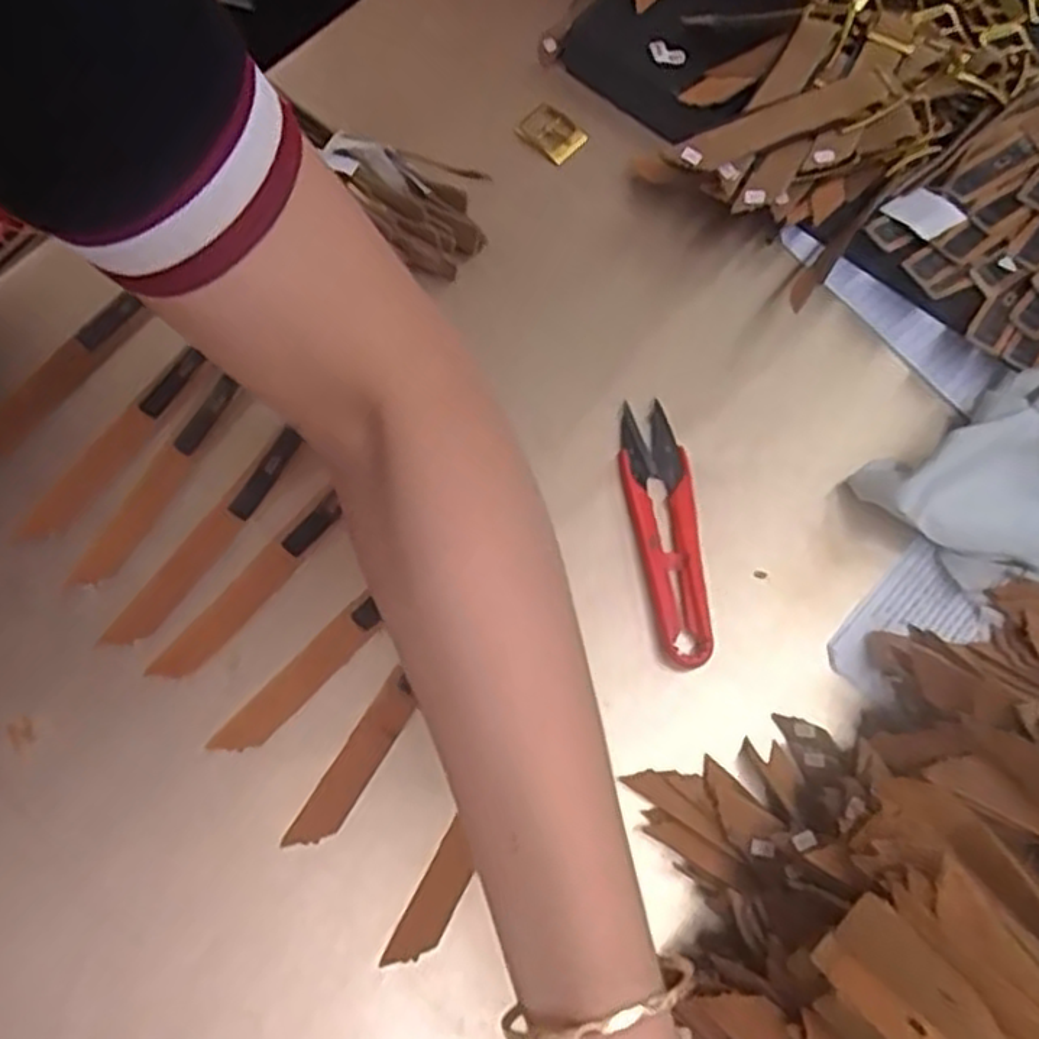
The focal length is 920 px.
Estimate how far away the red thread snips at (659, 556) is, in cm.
39.7
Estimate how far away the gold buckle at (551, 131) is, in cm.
46.3
